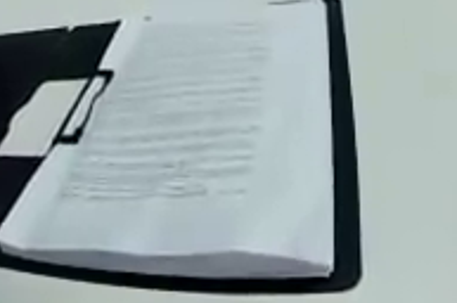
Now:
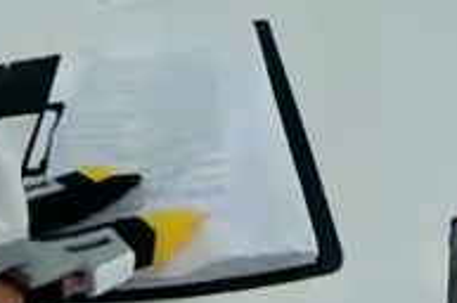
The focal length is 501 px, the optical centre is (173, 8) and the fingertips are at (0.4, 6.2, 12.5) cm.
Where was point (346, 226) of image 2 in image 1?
[376, 232]
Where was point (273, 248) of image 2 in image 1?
[289, 251]
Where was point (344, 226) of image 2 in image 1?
[374, 232]
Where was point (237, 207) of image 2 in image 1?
[261, 195]
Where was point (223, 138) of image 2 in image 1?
[264, 118]
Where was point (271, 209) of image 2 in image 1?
[295, 203]
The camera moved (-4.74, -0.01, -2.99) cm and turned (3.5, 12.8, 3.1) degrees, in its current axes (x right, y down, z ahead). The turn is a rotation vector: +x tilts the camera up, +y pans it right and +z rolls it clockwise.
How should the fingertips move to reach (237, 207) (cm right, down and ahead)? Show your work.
In image 1: (261, 195)
Lens distortion: large, but it mostly cancels out here
With the camera's turn undone = (261, 195) rotated by (-3.5, -12.8, -3.1) degrees = (160, 225)
Disparity in x = 160 - 237 = -77 px
Pixels from centre = 160 - 173 = -13 px
Depth = (focal length * move right - pixels from centre * move ahead) / disparity = (501 * (-4.74) - (-13) * (-2.99)) / (-77) = (-2374.74 - 38.87) / (-77) = -2413.61 / (-77) = 31.3 cm
Right of the camera: about 4.3 cm
Down from the camera: about 13.2 cm
From the fingertips = (right, down, depth) - fingertips = (4.3, 13.2, 31.3) - (0.4, 6.2, 12.5) = (3.9, 7.0, 18.8) cm
Would the fingertips close on that exact spot? no
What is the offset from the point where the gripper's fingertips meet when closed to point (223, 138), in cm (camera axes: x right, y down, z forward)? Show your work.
In image 1: (264, 118)
Lens distortion: small
With the camera's turn undone = (264, 118) rotated by (-3.5, -12.8, -3.1) degrees = (158, 146)
Disparity in x = 158 - 223 = -65 px
Pixels from centre = 158 - 173 = -15 px
Depth = (focal length * move right - pixels from centre * move ahead) / disparity = (501 * (-4.74) - (-15) * (-2.99)) / (-65) = (-2374.74 - 44.85) / (-65) = -2419.59 / (-65) = 37.2 cm
Right of the camera: about 3.8 cm
Down from the camera: about 9.9 cm
From the fingertips = (right, down, depth) - fingertips = (3.8, 9.9, 37.2) - (0.4, 6.2, 12.5) = (3.4, 3.7, 24.7) cm
Would the fingertips close on that exact spot? no
